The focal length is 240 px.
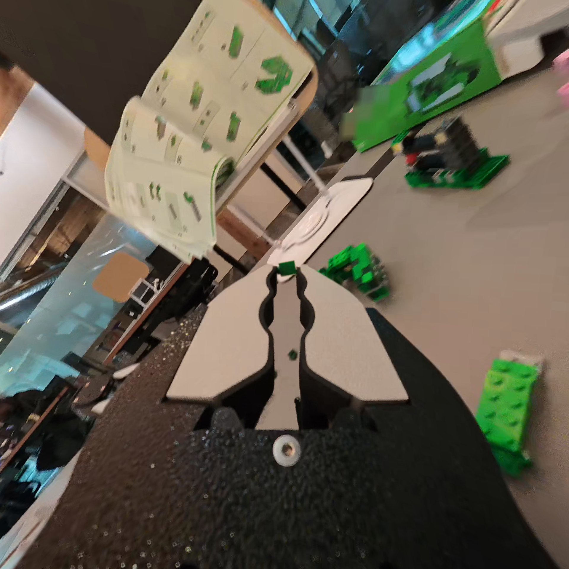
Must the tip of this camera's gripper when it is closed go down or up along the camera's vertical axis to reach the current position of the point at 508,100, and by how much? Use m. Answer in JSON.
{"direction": "up", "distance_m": 0.191}

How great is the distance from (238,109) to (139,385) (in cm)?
41.0

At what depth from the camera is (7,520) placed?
240.0 cm

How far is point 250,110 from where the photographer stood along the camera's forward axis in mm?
355

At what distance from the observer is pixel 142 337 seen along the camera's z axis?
1.842 m

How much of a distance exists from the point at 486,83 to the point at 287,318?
38.1 centimetres

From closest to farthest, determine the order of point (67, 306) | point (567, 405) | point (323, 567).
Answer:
1. point (323, 567)
2. point (567, 405)
3. point (67, 306)

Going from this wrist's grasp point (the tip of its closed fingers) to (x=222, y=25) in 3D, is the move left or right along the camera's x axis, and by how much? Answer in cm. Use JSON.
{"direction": "left", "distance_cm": 9.0}

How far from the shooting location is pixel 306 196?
129.07 inches

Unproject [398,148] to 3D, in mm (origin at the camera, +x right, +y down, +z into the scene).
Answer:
(129, -155, 271)

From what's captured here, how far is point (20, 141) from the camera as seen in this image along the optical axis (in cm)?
283.7

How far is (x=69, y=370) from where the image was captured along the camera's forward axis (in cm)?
416.7

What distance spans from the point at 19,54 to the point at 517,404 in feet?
2.203

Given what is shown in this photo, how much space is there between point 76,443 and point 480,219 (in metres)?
3.644

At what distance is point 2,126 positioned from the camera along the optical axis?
2.729 metres

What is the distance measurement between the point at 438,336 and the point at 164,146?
38.7 centimetres

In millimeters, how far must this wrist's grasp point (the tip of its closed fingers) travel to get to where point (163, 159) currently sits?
299

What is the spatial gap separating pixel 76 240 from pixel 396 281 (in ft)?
14.906

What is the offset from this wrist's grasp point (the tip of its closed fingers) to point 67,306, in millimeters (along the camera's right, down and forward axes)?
(-3392, 349, 3581)

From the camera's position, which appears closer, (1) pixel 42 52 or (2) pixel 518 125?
(2) pixel 518 125

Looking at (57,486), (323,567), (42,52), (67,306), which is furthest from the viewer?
(67,306)

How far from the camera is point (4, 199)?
3006mm

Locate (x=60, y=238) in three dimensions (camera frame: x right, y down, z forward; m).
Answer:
(-3.197, -0.663, 3.413)

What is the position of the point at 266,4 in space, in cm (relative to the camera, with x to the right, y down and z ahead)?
(-34.1, -531.2, 453.5)

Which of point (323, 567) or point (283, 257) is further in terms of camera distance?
point (283, 257)

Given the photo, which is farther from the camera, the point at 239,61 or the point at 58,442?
the point at 58,442

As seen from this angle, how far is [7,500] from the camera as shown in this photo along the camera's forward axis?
91.02 inches
